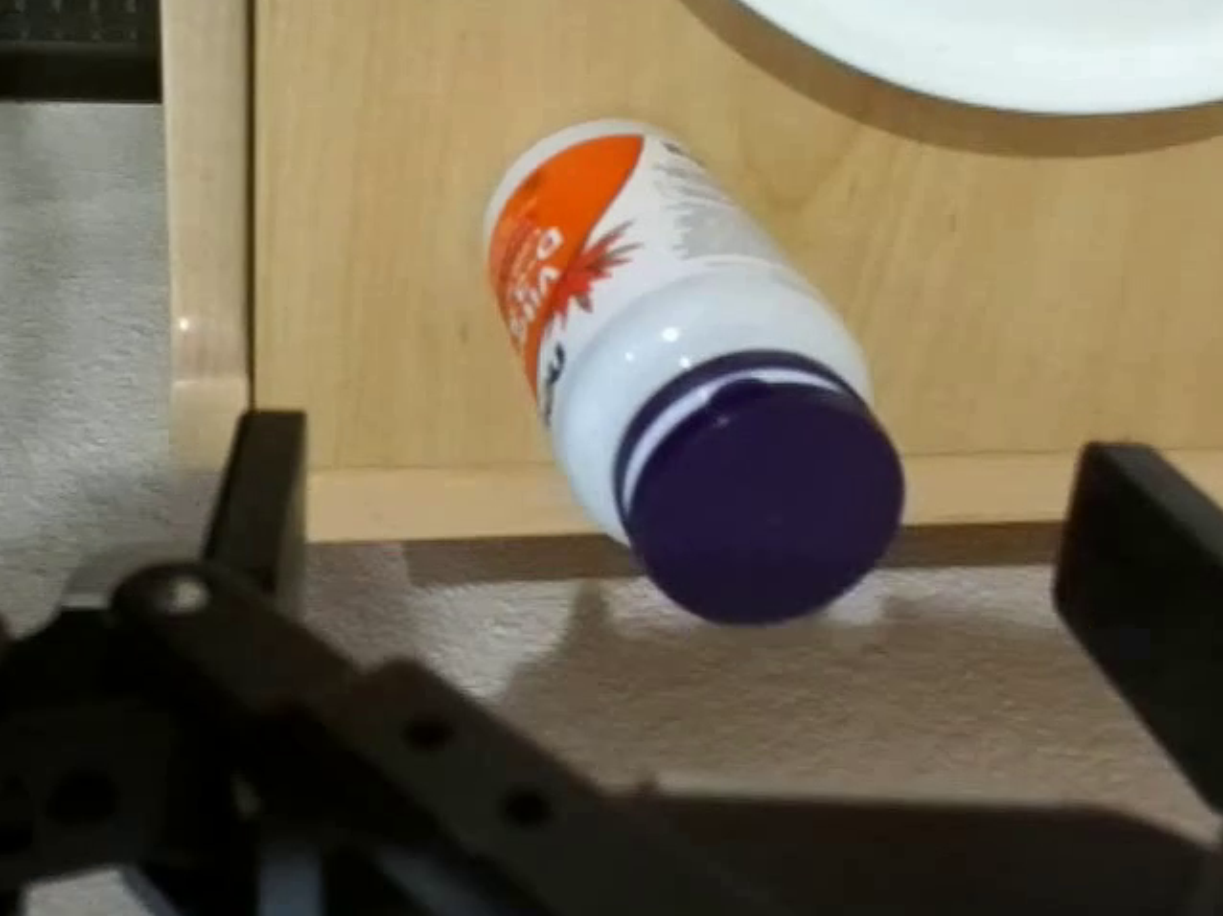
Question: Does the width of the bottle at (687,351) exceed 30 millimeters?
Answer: yes

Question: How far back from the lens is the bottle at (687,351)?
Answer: about 8.3 inches

